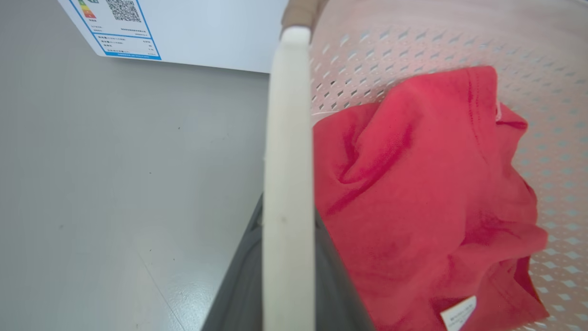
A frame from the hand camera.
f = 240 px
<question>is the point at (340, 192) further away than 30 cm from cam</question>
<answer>no</answer>
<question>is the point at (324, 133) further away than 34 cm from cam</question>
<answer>no</answer>
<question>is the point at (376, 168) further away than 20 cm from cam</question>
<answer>no</answer>
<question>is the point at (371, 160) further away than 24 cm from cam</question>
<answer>no</answer>
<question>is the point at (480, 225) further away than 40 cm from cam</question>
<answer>no</answer>
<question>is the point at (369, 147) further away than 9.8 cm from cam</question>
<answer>yes</answer>
